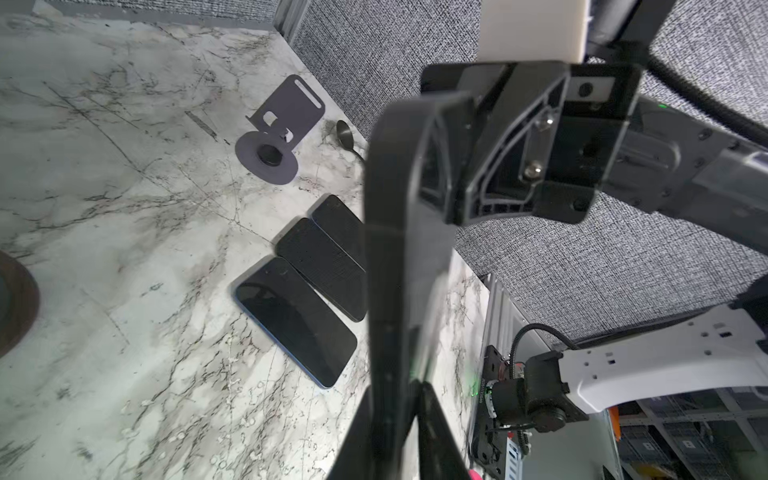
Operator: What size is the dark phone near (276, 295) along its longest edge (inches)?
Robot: about 5.7 inches
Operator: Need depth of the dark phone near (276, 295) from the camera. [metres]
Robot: about 0.302 metres
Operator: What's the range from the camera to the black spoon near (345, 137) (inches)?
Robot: about 20.1 inches
